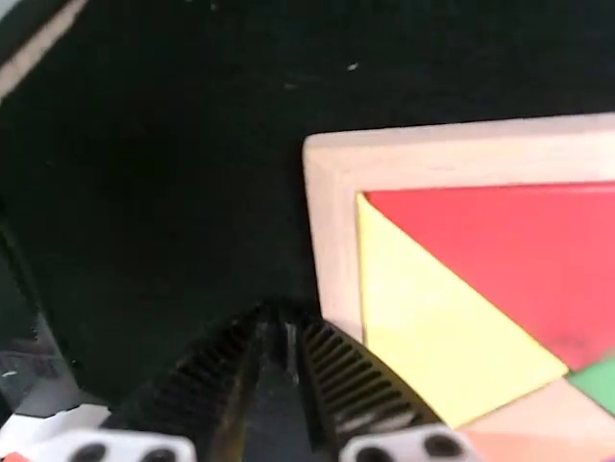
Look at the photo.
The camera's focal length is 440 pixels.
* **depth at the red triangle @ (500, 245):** 3.6 inches
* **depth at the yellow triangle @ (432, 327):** 4.3 inches
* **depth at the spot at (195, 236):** 4.4 inches
